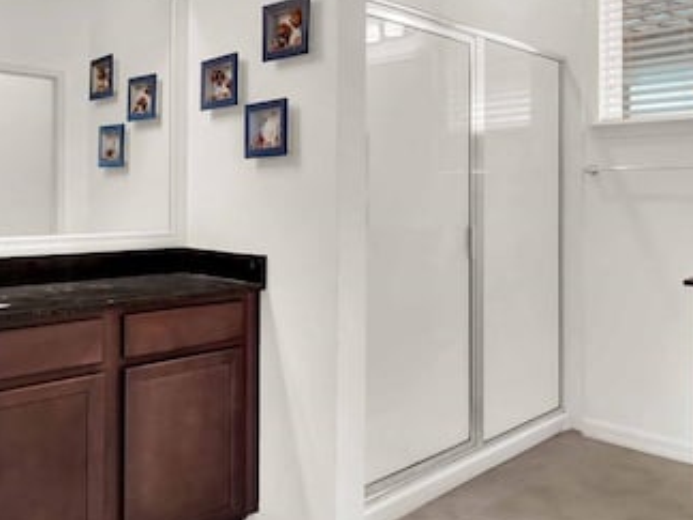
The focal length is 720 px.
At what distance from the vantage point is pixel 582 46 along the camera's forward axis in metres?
3.40

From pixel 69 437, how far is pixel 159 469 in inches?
13.0

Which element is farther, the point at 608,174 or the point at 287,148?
the point at 608,174

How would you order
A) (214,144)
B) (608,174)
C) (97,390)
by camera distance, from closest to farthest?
1. (97,390)
2. (214,144)
3. (608,174)

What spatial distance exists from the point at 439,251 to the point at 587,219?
98cm

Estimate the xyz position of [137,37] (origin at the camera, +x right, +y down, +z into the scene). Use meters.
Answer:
(-0.80, -0.87, 2.84)

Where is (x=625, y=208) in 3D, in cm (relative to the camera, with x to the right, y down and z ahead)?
(135, -25, 332)

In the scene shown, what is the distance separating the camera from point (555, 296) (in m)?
3.59

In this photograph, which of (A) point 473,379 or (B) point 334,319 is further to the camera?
(A) point 473,379

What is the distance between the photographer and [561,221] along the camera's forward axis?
358 centimetres

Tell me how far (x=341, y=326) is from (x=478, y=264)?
3.28 ft

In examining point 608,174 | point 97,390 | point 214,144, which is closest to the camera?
point 97,390

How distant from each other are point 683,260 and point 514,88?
111cm

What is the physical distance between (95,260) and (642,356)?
244cm

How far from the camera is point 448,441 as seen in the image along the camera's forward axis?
3.10 meters

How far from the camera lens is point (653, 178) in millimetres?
3195

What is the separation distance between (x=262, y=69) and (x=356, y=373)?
1117mm

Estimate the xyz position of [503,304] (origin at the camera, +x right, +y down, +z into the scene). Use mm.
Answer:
(739, 206, 3306)

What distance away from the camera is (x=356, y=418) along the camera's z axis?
245 cm

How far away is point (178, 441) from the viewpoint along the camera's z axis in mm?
2512

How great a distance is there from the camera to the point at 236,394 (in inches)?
104

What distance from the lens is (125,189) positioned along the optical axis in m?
2.88

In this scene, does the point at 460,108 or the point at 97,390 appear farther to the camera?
the point at 460,108
